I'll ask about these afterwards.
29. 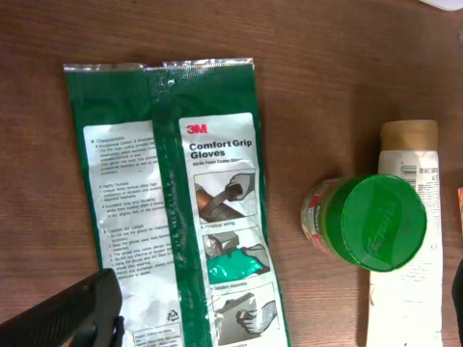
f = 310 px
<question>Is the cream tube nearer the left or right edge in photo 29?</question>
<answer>right</answer>
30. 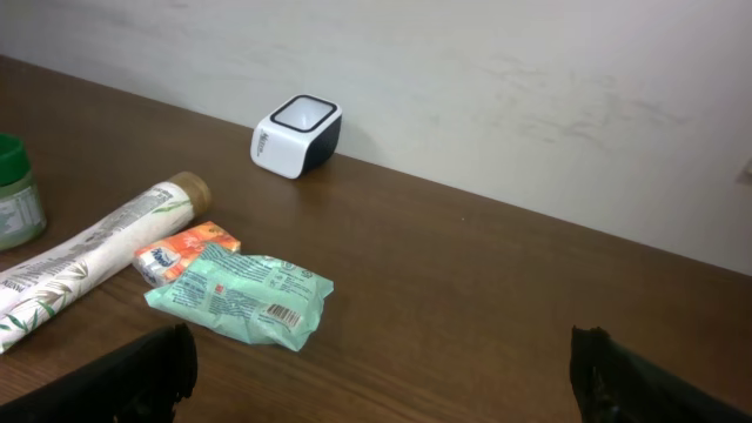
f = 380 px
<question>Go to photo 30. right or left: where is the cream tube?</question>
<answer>left</answer>
